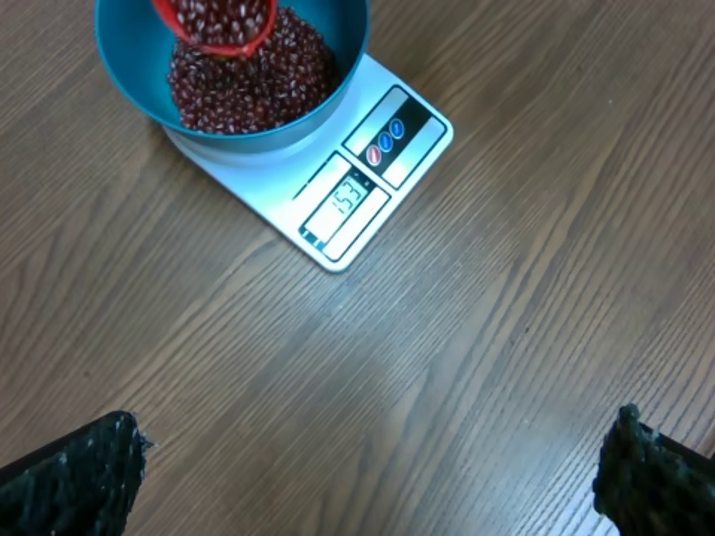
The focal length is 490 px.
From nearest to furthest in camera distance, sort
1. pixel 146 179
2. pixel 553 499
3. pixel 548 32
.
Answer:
pixel 553 499
pixel 146 179
pixel 548 32

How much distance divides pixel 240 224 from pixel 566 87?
29.7cm

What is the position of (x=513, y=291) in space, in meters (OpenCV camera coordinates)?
(0.121, 0.018, 0.372)

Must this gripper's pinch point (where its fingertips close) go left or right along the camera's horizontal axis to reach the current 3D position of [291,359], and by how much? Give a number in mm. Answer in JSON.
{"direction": "left", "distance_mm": 52}

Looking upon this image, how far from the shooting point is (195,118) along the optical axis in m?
0.34

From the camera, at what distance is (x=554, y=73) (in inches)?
16.04

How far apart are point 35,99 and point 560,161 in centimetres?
43.3

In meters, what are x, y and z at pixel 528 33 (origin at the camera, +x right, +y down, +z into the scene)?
(0.149, -0.205, 0.414)

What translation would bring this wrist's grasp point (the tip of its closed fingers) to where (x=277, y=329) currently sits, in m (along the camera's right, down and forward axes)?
(-0.063, 0.012, 0.271)

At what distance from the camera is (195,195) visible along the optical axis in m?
0.39

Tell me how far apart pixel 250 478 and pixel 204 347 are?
0.10 m

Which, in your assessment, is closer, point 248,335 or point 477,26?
point 248,335

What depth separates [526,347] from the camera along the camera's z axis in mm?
364

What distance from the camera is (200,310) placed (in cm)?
36.8

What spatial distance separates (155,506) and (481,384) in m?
0.25

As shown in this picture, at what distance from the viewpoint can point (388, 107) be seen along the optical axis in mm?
377

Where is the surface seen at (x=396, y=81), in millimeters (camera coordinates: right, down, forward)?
(31, -148, 381)

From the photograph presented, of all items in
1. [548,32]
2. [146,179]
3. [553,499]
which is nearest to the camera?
[553,499]

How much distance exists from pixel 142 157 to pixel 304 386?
222mm

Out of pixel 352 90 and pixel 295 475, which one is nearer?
pixel 295 475

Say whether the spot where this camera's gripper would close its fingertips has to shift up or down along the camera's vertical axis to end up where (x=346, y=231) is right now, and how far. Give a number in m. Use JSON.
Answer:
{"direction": "up", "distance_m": 0.061}

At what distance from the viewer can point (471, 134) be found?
15.60 inches

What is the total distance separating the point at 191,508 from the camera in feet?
1.12

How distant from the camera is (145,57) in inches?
13.19

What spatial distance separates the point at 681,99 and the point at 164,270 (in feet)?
1.49

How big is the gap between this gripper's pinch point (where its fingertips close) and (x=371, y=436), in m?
0.27

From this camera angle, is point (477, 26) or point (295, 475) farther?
point (477, 26)
